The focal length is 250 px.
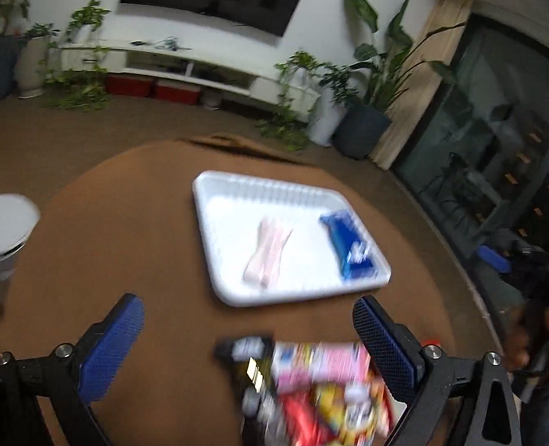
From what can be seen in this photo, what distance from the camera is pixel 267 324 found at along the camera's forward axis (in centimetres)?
25.4

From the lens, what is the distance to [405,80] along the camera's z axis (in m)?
1.950

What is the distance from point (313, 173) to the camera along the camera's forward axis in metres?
0.561

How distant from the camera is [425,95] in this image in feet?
6.671

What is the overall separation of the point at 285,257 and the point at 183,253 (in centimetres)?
13.6

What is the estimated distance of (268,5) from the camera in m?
1.408

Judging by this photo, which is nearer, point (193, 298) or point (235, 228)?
point (193, 298)

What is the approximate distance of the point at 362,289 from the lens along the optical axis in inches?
13.72

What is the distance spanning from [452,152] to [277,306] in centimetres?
293.4

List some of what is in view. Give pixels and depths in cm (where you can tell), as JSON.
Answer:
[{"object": "round brown desk", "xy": [124, 224], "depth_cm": 26.3}, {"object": "white ribbed plastic tray", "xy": [214, 224]}]

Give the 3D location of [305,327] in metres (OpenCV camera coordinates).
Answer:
(0.037, 0.119, 0.270)

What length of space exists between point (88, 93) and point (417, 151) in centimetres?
320.2

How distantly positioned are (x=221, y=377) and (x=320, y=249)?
0.795 feet

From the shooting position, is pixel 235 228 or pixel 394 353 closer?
pixel 394 353

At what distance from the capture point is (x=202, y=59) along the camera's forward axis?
4.838 ft

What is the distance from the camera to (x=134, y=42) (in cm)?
132.3

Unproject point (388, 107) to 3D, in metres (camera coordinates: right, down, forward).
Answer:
(1.073, -1.058, 1.999)

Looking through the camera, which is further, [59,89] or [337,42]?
[337,42]
